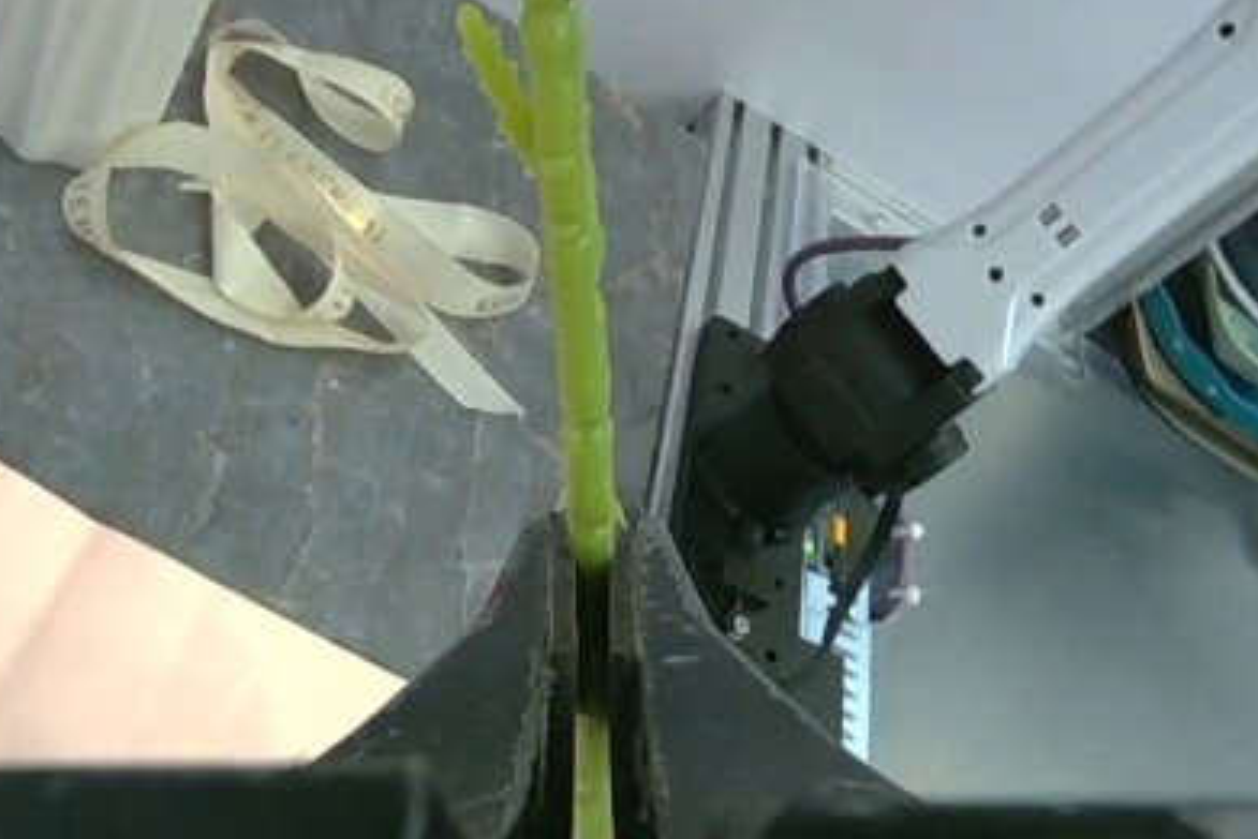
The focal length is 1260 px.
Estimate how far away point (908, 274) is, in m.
0.497
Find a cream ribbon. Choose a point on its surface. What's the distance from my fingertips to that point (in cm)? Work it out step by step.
Where the fingertips would meet: at (598, 542), depth ≈ 14.9 cm
Cream ribbon: at (397, 252), depth ≈ 57.2 cm
Ahead = object depth - fingertip depth = 57.2 - 14.9 = 42.3 cm
Right of the fingertips ≈ -9.6 cm
Down from the fingertips ≈ -7.9 cm
Total distance = √(ahead² + right² + down²) = √(42.3² + (-9.6)² + (-7.9)²) = 44.1 cm
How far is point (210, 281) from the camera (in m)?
0.516
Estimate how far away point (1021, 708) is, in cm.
64.1
